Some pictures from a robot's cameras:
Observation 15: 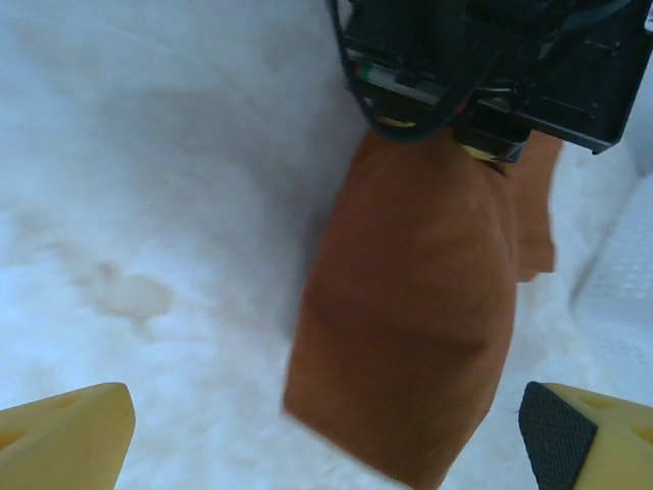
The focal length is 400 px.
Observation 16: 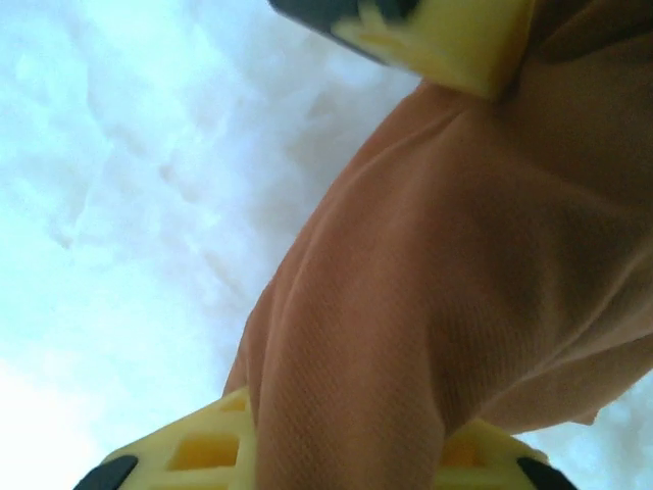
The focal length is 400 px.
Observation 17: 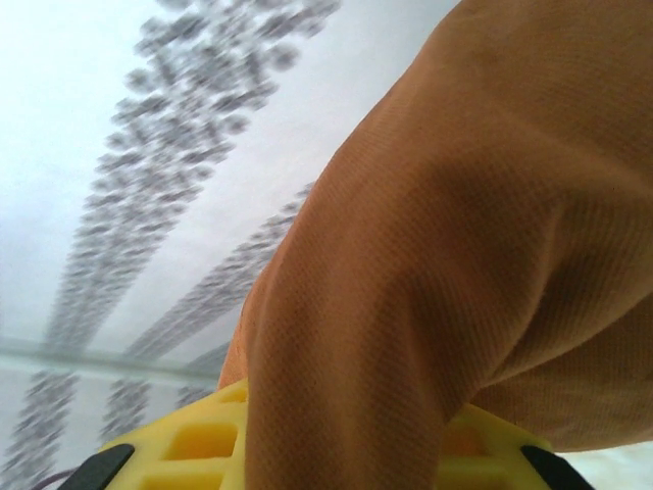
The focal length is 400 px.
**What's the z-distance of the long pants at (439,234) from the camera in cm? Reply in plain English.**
The z-distance from the camera to the long pants at (439,234) is 6.4cm.

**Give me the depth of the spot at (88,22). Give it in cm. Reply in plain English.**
The distance from the camera to the spot at (88,22) is 19.1cm.

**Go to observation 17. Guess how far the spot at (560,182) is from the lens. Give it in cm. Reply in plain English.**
The depth of the spot at (560,182) is 6.2cm.

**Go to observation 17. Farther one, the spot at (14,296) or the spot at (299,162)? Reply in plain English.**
Measured from the camera, the farther of the spot at (14,296) and the spot at (299,162) is the spot at (14,296).

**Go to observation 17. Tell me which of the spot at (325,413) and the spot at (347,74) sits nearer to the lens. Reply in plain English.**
Between the spot at (325,413) and the spot at (347,74), the one more in the foreground is the spot at (325,413).

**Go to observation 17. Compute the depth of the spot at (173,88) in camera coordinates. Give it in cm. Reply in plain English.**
Seen from the camera, the spot at (173,88) lies at a depth of 22.5cm.

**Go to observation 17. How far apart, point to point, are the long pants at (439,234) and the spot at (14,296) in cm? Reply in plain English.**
In the real scene, the long pants at (439,234) and the spot at (14,296) are separated by 62.5cm, point to point.

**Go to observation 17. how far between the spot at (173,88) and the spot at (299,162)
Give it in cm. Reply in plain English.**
distance from the spot at (173,88) to the spot at (299,162) is roughly 9.2cm

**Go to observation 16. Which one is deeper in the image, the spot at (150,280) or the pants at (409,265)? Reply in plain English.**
Ranking the pants at (409,265) and the spot at (150,280) by depth, the farther comes out as the spot at (150,280).

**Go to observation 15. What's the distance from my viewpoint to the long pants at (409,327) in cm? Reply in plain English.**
The depth of the long pants at (409,327) is 16.5cm.

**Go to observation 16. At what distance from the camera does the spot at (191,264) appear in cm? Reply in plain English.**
By my estimate, the spot at (191,264) is 15.9cm from the camera.

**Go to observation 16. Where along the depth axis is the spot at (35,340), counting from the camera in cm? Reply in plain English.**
The spot at (35,340) has a depth from the camera of 14.5cm.

